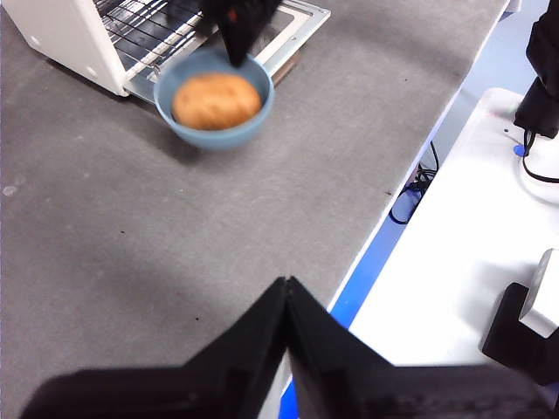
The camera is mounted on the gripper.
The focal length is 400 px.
1. How much space is there between your fingertips and the blue bowl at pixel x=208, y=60 (centimeters)? Answer in JSON.
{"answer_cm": 42.1}
